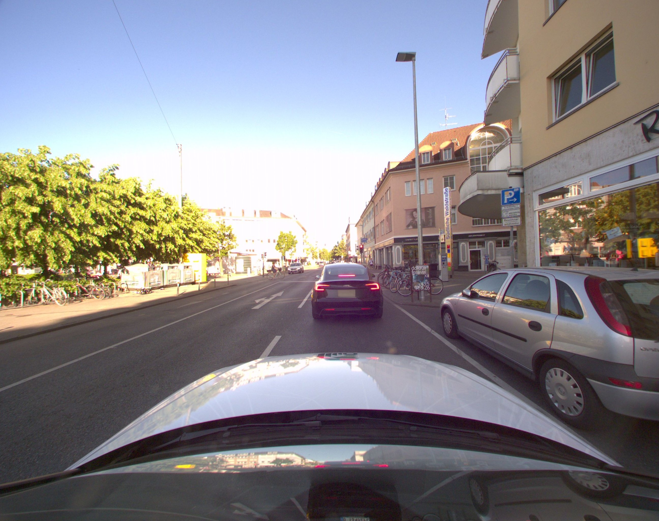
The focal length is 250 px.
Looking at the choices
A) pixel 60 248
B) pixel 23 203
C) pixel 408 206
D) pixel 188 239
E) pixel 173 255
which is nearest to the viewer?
pixel 23 203

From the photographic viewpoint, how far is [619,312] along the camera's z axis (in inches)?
92.0

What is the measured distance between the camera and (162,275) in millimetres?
15536

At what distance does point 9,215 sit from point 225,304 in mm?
8791

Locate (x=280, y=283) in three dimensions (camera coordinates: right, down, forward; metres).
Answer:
(-3.97, 1.77, 18.27)

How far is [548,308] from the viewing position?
2.53 meters

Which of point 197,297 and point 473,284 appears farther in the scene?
point 197,297

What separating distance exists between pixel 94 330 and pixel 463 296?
28.5ft

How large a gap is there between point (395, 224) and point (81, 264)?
24783mm

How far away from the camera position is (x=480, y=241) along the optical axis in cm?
2476

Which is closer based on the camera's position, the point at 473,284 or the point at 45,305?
the point at 473,284

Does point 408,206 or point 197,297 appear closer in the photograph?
point 197,297

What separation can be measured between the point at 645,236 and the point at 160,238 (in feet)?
70.0

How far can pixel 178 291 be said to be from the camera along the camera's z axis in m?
14.9

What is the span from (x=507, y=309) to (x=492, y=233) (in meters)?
24.9

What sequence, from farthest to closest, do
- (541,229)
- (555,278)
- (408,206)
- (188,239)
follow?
(408,206) > (188,239) > (541,229) > (555,278)

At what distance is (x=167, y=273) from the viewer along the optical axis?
52.4 feet

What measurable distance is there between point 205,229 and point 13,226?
1240 cm

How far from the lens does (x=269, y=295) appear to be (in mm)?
11450

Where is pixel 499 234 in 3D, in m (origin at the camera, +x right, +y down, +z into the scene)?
(15.92, -2.34, 23.71)

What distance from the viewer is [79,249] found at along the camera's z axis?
12.2 meters

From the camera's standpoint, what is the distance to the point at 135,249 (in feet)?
49.8

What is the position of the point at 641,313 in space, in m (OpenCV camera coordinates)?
(2.71, 0.47, 2.18)
